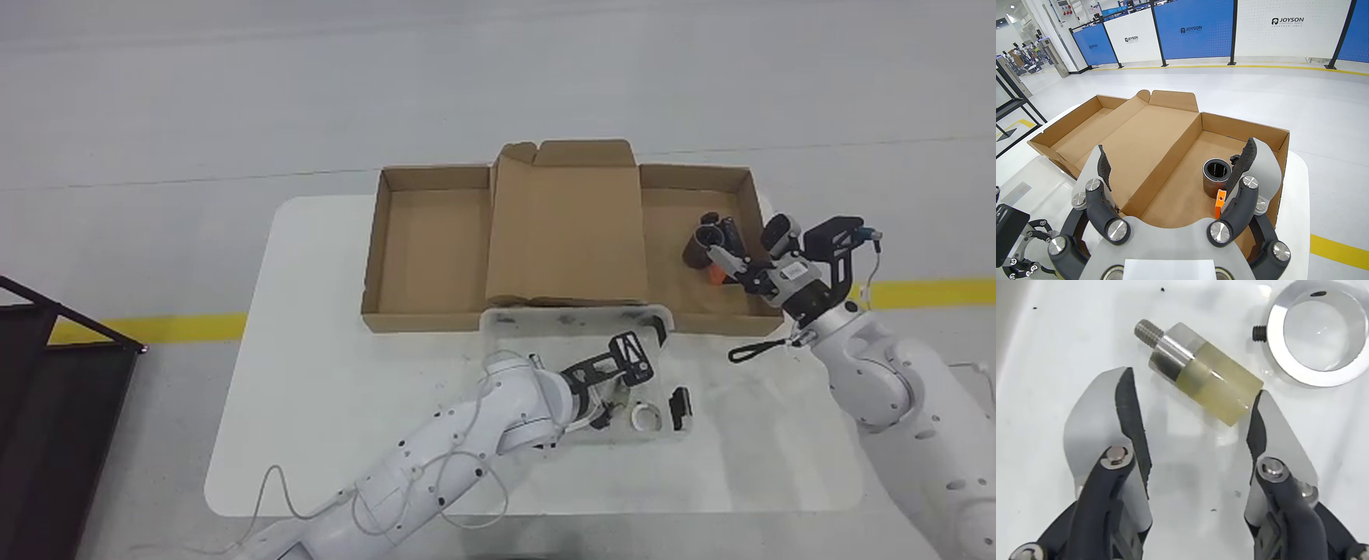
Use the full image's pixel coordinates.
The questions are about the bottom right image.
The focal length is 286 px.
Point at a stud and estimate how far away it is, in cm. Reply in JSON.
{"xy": [1202, 374], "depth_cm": 12.0}
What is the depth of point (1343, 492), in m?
0.137
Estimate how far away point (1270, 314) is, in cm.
13.5
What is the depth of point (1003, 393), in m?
0.141
